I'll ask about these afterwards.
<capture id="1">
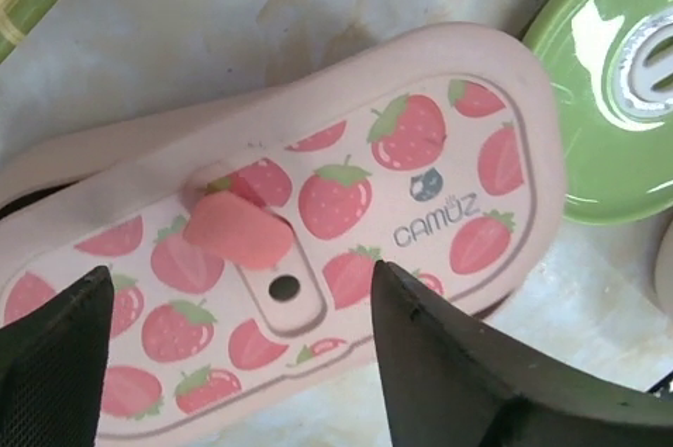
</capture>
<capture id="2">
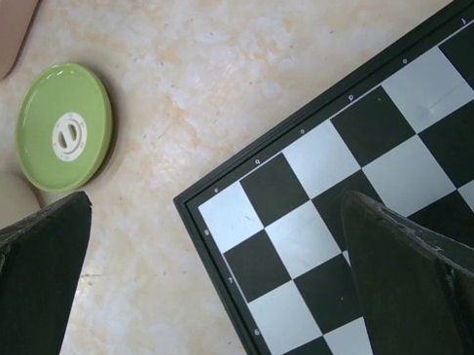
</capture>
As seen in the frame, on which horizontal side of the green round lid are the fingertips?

right

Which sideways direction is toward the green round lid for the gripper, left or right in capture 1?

right

